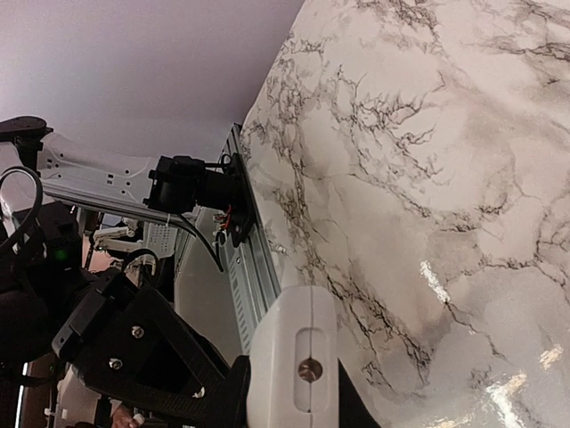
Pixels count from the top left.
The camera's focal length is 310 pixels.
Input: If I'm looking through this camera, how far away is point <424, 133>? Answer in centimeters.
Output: about 19.8 centimeters
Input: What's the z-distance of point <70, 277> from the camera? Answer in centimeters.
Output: about 20.5 centimeters
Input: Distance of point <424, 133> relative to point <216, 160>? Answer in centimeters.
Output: about 57.9 centimeters
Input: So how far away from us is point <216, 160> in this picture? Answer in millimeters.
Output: about 716 millimeters
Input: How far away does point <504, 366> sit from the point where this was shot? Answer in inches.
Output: about 4.5 inches
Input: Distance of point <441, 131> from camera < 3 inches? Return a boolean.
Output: false
